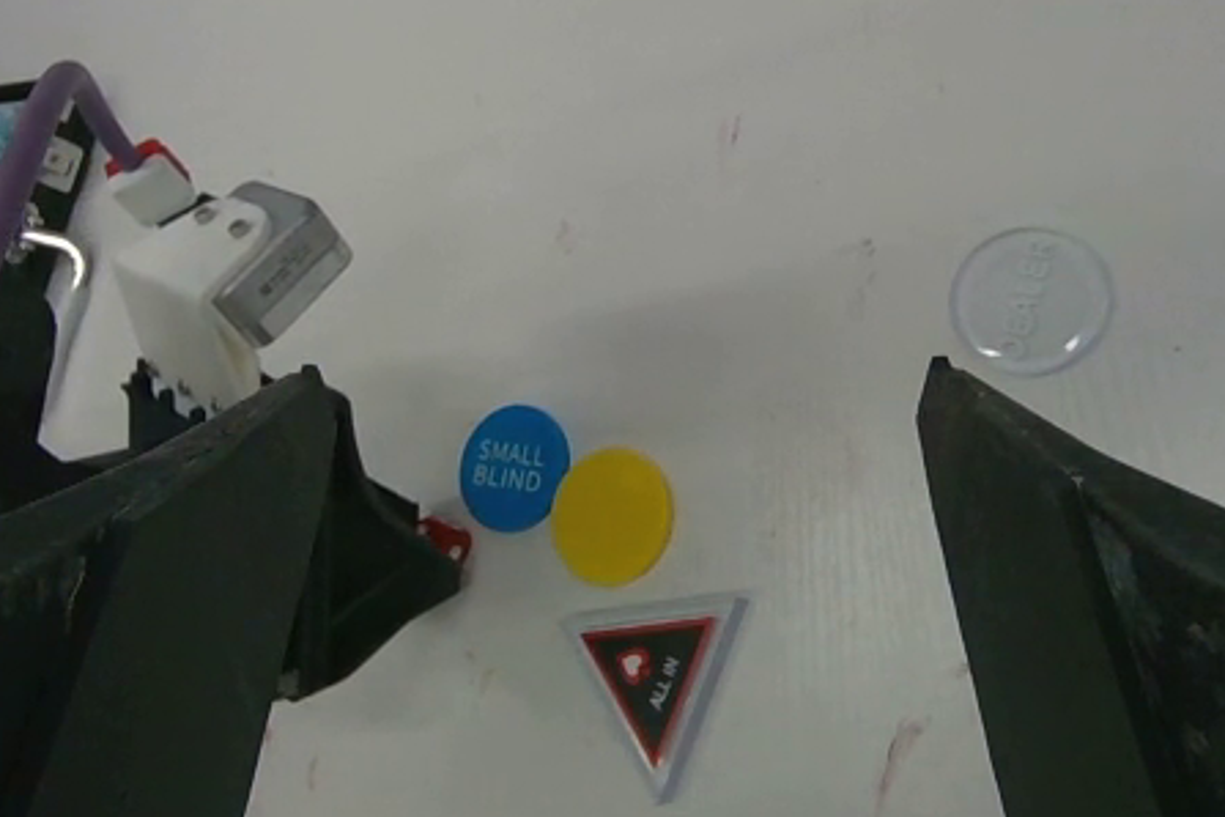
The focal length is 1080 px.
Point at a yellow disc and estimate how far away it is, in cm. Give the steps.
Position in the image: (615, 494)
Edge pixels: (612, 448), (612, 585)
Span in the image = 585 - 448 = 137 px
Actual span: about 5.0 cm
Distance from the camera = focal length * actual span / span in the image = 1080 * 5.0 / 137 = 39.4 cm
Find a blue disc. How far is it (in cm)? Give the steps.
Position in the image: (516, 450)
Edge pixels: (487, 524), (538, 408)
Span in the image = sqrt((538 - 487)^2 + (524 - 408)^2) = 127 px
Actual span: about 4.9 cm
Distance from the camera = focal length * actual span / span in the image = 1080 * 4.9 / 127 = 41.7 cm
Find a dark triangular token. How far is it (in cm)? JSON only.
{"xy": [656, 656], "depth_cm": 36.8}
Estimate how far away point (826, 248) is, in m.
0.399
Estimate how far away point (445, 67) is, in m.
0.528
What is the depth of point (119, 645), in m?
0.091
